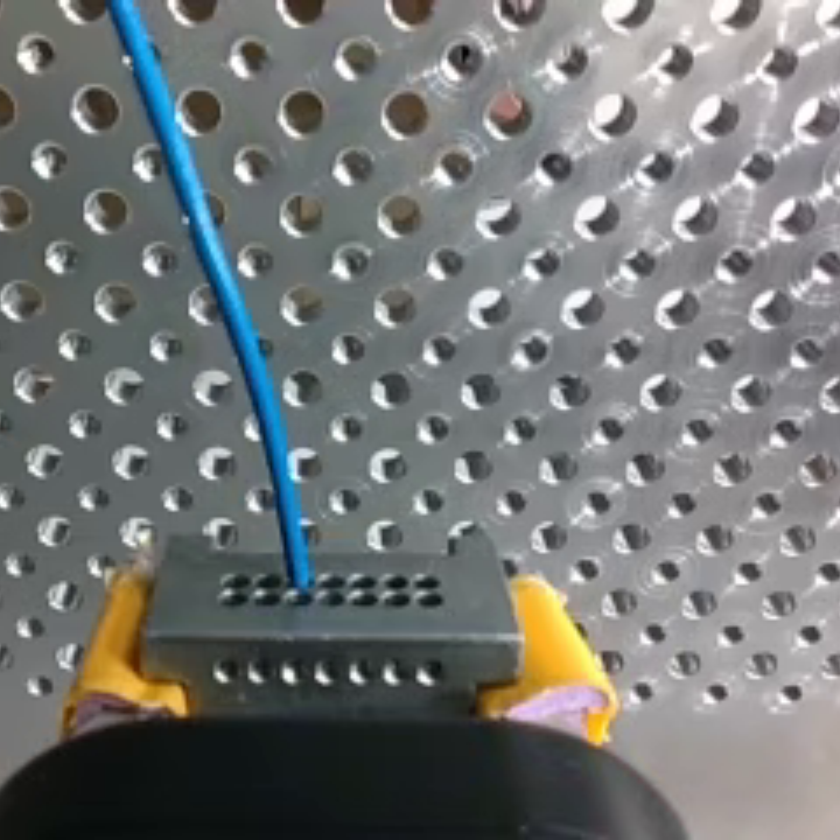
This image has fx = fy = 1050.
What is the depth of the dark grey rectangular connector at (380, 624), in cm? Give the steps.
True size: about 4.0 cm
Endpoints: (145, 624), (516, 624)
Apparent size = 516 - 145 = 371 px
Distance from the camera = focal length * true size / apparent size = 1050 * 4.0 / 371 = 11.3 cm
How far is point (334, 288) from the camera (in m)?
0.22
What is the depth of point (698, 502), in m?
0.25
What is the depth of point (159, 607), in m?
0.12
